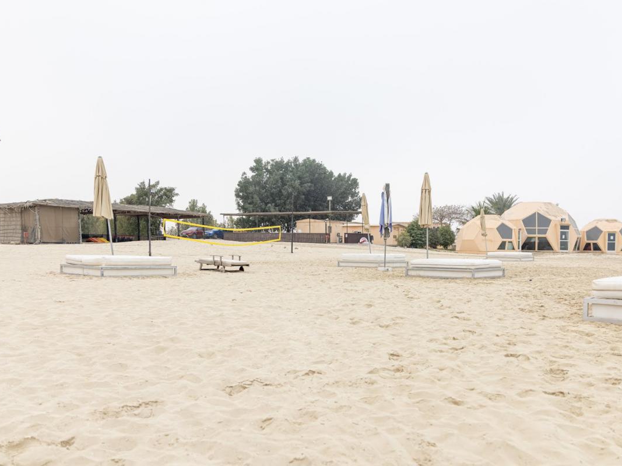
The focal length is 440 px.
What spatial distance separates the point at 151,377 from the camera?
3.42 meters

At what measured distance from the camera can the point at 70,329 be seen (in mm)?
4765

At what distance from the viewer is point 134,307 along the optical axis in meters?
6.06

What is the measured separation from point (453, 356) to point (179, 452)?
249cm

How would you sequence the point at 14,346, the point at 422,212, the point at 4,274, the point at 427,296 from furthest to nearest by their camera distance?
the point at 422,212, the point at 4,274, the point at 427,296, the point at 14,346

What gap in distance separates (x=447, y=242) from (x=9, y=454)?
32040 mm

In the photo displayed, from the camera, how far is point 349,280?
9827 millimetres

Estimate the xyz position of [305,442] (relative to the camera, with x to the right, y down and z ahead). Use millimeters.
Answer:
(-26, 1138, 2367)

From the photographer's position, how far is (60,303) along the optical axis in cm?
622

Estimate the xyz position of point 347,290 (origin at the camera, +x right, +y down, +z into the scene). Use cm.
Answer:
(67, 107, 797)

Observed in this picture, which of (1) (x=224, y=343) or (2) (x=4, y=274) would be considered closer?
(1) (x=224, y=343)

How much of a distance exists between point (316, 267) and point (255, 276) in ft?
11.1

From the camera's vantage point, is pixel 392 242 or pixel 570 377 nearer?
pixel 570 377

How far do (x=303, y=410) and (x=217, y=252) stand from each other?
1920 cm

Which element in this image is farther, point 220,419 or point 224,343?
point 224,343

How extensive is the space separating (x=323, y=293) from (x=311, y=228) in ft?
102

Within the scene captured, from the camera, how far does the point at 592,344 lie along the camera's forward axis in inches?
161

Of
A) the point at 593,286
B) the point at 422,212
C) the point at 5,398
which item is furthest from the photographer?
the point at 422,212

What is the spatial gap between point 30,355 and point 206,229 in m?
30.5

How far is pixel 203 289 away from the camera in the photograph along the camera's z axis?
815 centimetres

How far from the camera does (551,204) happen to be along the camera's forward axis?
3063 cm

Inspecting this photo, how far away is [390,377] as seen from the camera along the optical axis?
335 cm

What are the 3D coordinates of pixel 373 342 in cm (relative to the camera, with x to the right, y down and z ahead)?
(63, 111, 437)
